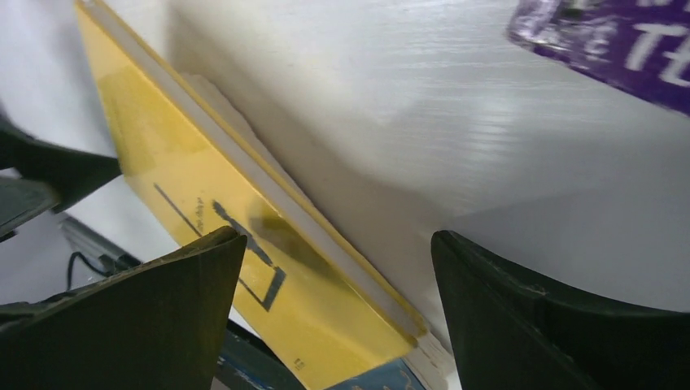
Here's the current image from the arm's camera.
Estimate depth: the surface at (x=279, y=67).
From the viewpoint of this photo, the surface at (x=279, y=67) is 16.6cm away.
In the actual world, the surface at (x=184, y=311) is how far from the surface at (x=126, y=93)?
Straight-line distance, the surface at (x=184, y=311) to the surface at (x=126, y=93): 13.3cm.
Which of the surface at (x=406, y=253) or the surface at (x=526, y=372) is the shorter distance from the camera?
Depth-wise, of the surface at (x=406, y=253) and the surface at (x=526, y=372), the nearer is the surface at (x=526, y=372).
What's the range from the camera to the surface at (x=126, y=93)?
In camera coordinates, the surface at (x=126, y=93) has a depth of 17.5cm.
I need to know which is nearer the camera, the surface at (x=459, y=151) or the surface at (x=184, y=311).
Of the surface at (x=459, y=151) and the surface at (x=184, y=311), the one in front from the camera's view is the surface at (x=184, y=311).
